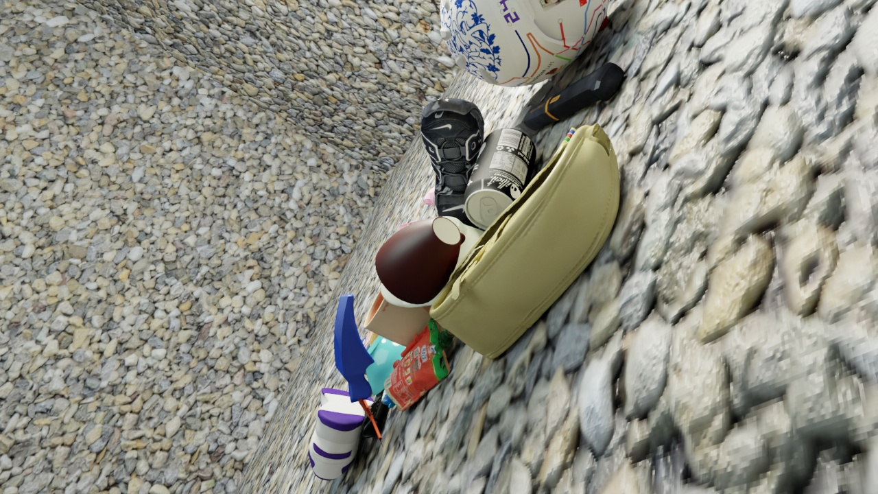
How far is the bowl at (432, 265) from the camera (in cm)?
83.1
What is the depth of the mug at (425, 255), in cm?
72.3
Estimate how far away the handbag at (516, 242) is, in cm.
64.2
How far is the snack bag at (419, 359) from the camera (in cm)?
82.9
